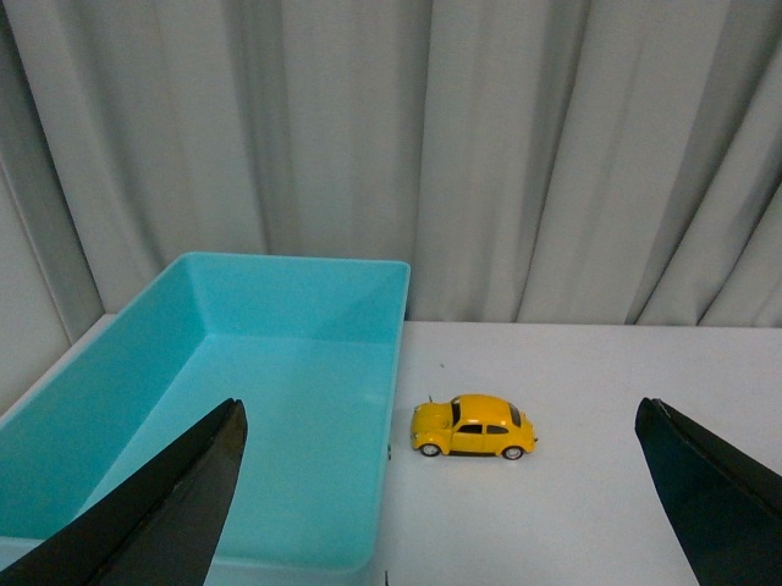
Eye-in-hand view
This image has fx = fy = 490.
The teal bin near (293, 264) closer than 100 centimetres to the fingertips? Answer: yes
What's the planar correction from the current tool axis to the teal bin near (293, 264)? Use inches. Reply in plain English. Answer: The alignment correction needed for the teal bin near (293, 264) in the tool frame is 4.2 inches left and 5.8 inches down.
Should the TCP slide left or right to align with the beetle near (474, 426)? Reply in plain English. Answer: For alignment with the beetle near (474, 426), the direction of travel is right.
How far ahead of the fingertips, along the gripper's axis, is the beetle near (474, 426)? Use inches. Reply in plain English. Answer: Along the gripper's pointing direction, the beetle near (474, 426) lies ahead of the fingertips by 8.5 inches.
